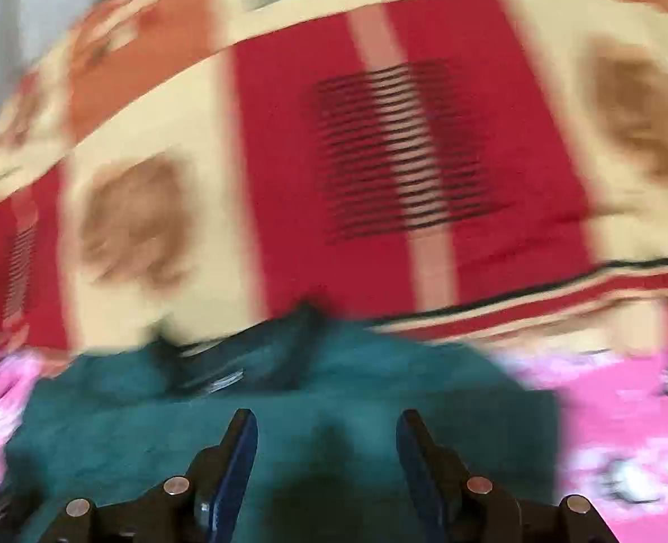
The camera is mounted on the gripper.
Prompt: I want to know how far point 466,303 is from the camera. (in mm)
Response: about 239mm

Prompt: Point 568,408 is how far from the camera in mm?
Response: about 204mm

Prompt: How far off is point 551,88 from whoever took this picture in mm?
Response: about 207mm

